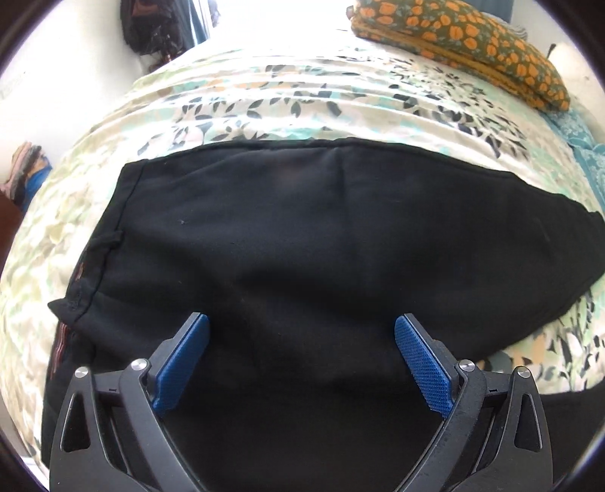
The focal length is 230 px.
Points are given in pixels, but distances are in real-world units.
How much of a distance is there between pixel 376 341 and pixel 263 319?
5.7 centimetres

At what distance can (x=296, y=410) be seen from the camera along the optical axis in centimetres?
8.8

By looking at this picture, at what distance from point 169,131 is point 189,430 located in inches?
11.74

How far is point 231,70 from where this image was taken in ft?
1.07

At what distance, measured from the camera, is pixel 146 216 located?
14.1 cm

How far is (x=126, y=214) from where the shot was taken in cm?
14.5

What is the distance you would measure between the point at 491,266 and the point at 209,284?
0.18 metres

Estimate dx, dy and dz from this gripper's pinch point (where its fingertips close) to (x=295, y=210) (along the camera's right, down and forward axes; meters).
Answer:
(-0.002, -0.059, 0.011)

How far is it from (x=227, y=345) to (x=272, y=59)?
19.44 inches

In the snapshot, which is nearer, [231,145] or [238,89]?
[231,145]

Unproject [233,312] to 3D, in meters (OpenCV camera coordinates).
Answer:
(-0.032, 0.030, 0.108)

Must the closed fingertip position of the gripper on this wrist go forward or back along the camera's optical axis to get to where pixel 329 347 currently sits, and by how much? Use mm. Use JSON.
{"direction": "back", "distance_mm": 29}

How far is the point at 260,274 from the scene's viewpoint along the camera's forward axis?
0.382 feet

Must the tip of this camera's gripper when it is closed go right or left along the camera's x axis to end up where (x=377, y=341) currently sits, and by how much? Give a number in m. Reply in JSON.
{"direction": "right", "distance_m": 0.039}

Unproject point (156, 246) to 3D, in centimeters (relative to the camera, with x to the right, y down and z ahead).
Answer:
(-8.7, -0.2, 12.3)

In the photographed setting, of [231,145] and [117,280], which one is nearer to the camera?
[117,280]

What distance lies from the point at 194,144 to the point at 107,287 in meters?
0.17

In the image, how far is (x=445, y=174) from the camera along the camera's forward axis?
170mm

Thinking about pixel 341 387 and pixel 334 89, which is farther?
pixel 334 89

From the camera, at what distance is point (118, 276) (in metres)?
0.11

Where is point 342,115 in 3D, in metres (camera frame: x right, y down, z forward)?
(0.046, -0.145, 0.219)

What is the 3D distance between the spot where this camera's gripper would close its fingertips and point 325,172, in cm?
9.9

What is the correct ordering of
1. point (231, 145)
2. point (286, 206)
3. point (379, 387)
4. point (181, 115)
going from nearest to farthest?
point (379, 387) → point (286, 206) → point (231, 145) → point (181, 115)

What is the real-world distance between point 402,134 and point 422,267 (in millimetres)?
160

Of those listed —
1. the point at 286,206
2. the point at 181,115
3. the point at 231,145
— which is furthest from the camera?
the point at 181,115

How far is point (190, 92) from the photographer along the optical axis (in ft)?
0.94

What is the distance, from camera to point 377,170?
0.17 m
